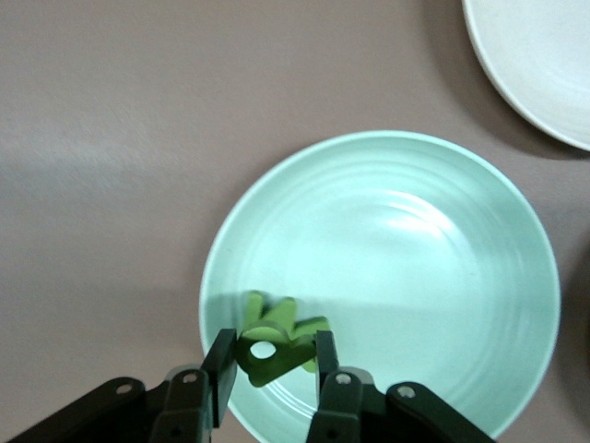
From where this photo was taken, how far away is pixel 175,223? 8.3 inches
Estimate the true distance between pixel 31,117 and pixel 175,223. 4.0 inches
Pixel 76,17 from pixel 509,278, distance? 11.3 inches
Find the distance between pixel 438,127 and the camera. 8.3 inches
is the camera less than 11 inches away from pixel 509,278 yes
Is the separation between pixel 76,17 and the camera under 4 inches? no
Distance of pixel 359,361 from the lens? 8.6 inches
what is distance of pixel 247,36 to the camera 7.9 inches
